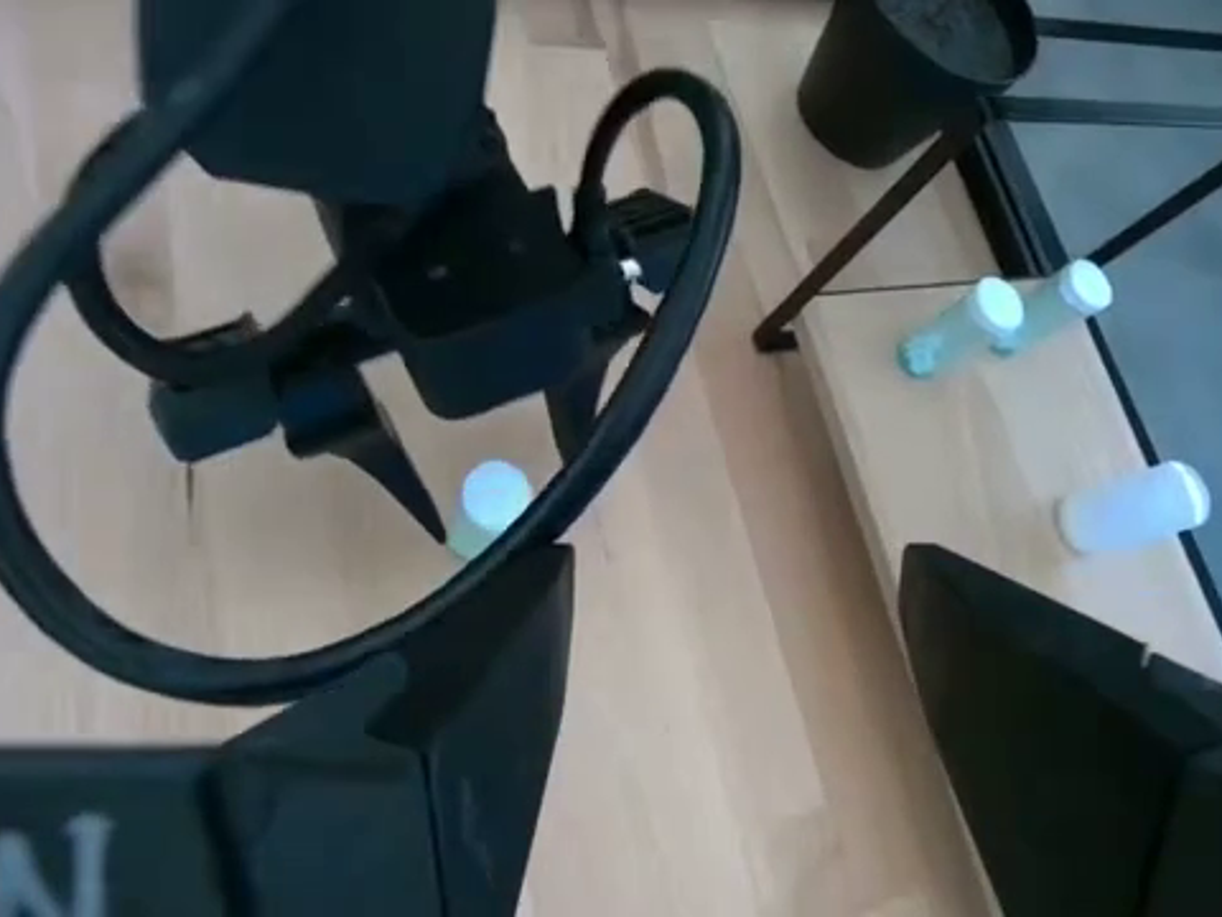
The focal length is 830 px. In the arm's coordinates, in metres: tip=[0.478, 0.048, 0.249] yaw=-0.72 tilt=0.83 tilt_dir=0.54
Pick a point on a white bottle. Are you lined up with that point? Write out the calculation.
White bottle: at (981, 319)
Going straight down, the gripper lands at: (468, 747)
Offset right in the picture ≈ 0.201 m
Offset up in the picture ≈ 0.183 m
Picture right, in the arm's axes = (cos(yaw), sin(yaw)) = (cos(-0.72), sin(-0.72)) = (0.752, -0.659)
Picture up, in the arm's axes = (-sin(yaw), cos(yaw)) = (0.659, 0.752)
Move = offset right · picture right + offset up · picture up = 0.201 · (0.752, -0.659) + 0.183 · (0.659, 0.752) = (0.272, 0.005) m
New position = tip + move = (0.478, 0.048) + (0.272, 0.005) = (0.750, 0.053) m
Length of the move = √(0.272² + 0.005²) = 0.272 m
Lined up (within 0.02 m)? 0.272 ≥ 0.02, so no
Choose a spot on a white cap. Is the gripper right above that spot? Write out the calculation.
White cap: at (1083, 281)
Going straight down, the gripper lands at: (468, 747)
Offset right in the picture ≈ 0.265 m
Offset up in the picture ≈ 0.216 m
Picture right, in the arm's axes = (cos(yaw), sin(yaw)) = (cos(-0.72), sin(-0.72)) = (0.752, -0.659)
Picture up, in the arm's axes = (-sin(yaw), cos(yaw)) = (0.659, 0.752)
Move = offset right · picture right + offset up · picture up = 0.265 · (0.752, -0.659) + 0.216 · (0.659, 0.752) = (0.342, -0.012) m
New position = tip + move = (0.478, 0.048) + (0.342, -0.012) = (0.820, 0.036) m
Length of the move = √(0.342² + (-0.012)²) = 0.342 m
Lined up (within 0.02 m)? 0.342 ≥ 0.02, so no
